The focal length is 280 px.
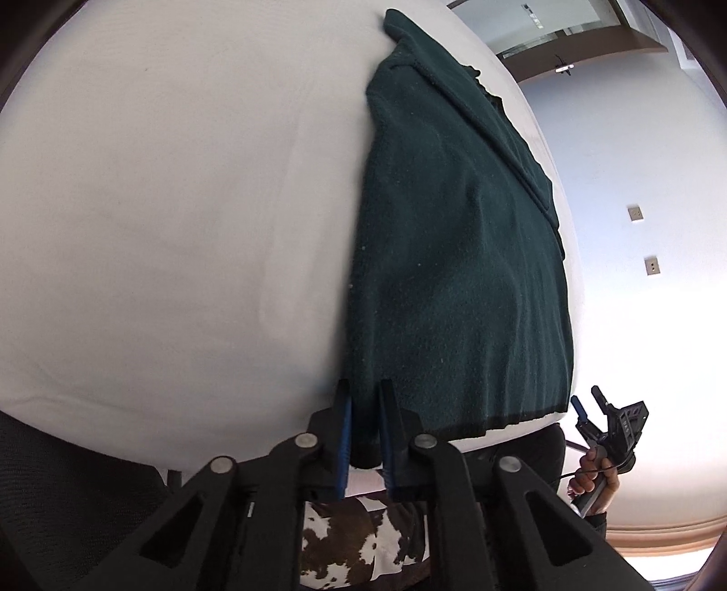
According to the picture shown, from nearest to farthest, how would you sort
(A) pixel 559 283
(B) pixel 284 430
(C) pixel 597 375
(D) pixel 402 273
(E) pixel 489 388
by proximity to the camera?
(B) pixel 284 430 < (D) pixel 402 273 < (E) pixel 489 388 < (A) pixel 559 283 < (C) pixel 597 375

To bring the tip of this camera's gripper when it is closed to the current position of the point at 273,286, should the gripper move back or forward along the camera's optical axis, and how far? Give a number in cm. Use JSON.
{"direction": "back", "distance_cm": 2.3}

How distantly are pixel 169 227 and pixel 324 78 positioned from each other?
0.14 meters

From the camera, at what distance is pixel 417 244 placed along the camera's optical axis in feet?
0.53

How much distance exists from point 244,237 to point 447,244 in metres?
0.13

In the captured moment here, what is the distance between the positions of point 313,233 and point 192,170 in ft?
0.20

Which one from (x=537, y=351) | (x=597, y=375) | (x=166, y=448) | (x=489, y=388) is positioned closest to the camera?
(x=166, y=448)

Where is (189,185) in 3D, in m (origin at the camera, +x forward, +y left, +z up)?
(0.085, 0.069, 0.049)

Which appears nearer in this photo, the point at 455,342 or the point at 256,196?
the point at 256,196

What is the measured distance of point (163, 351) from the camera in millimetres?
76

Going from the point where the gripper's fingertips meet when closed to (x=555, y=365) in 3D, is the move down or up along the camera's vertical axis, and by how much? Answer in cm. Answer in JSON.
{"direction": "down", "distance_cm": 4.4}

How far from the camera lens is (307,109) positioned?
0.12 meters

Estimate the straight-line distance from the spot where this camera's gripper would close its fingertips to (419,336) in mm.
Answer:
40

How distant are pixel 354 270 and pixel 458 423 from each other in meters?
0.11

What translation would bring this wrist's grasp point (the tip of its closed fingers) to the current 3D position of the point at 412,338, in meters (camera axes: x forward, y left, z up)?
(0.013, -0.025, 0.021)

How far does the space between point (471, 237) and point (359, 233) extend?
4.08 inches

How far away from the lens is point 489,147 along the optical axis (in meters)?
0.28

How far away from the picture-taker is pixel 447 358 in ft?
0.52

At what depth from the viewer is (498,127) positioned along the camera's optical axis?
0.30m

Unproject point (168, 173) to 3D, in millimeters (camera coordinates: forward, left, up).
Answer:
(79, 76, 54)

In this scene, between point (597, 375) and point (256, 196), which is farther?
point (597, 375)

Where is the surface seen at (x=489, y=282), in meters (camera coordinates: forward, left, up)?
(0.207, -0.101, 0.023)

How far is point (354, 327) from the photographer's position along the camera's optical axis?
0.13 m

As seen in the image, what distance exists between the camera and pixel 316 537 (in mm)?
169

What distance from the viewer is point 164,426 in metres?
0.07

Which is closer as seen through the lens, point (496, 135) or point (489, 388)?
point (489, 388)

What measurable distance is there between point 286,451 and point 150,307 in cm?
6.6
